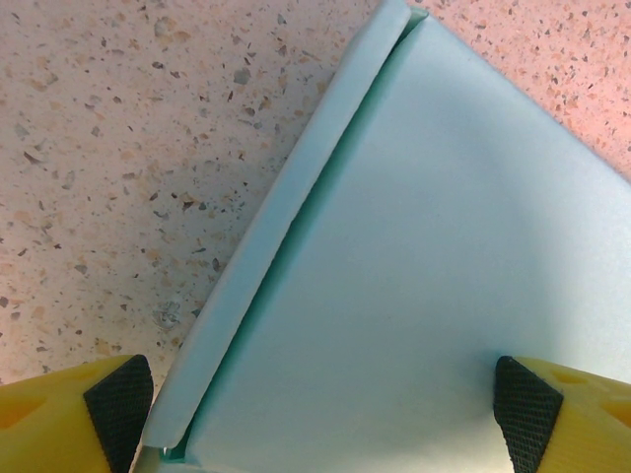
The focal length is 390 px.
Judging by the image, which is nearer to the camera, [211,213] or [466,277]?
[466,277]

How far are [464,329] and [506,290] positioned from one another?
14 millimetres

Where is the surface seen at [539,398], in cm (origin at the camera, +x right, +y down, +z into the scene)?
(4.4, 3.2, 7.5)

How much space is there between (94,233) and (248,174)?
0.044m

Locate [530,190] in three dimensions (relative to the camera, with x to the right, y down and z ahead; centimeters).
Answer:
(5.1, -1.1, 9.0)

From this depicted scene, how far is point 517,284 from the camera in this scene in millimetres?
91

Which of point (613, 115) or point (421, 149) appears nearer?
point (421, 149)

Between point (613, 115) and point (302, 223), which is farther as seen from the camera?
point (613, 115)

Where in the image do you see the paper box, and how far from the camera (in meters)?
(414,256), 0.084 meters

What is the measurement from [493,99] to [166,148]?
8.3 cm

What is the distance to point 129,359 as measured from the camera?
8.6cm

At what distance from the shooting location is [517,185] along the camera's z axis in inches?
3.50

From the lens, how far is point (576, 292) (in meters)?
0.096

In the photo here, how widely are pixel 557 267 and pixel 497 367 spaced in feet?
0.094

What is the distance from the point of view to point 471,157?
0.278 ft

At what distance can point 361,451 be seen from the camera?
0.086m

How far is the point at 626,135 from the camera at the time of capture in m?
0.149

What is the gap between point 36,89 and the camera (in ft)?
0.314
